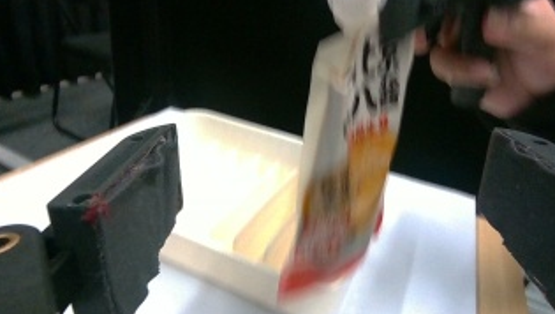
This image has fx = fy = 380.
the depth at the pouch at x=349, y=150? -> 0.186 metres.
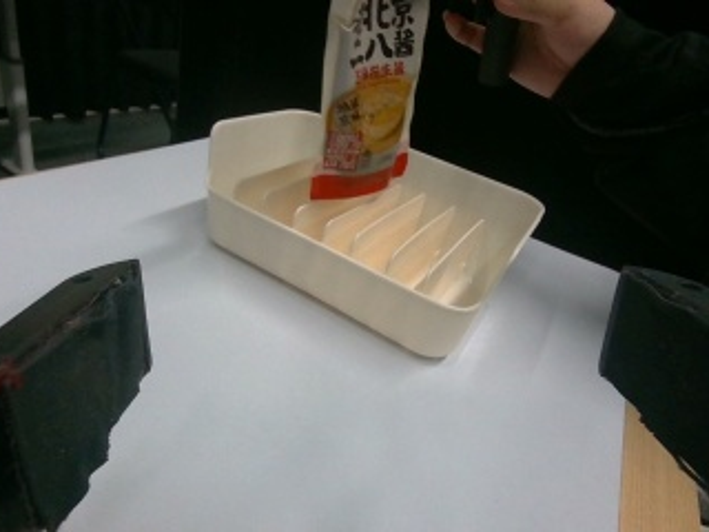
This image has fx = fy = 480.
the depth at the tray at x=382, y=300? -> 0.313 metres.
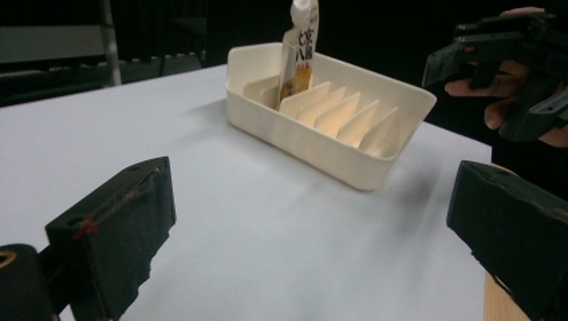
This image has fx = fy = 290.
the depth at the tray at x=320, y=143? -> 0.310 metres.
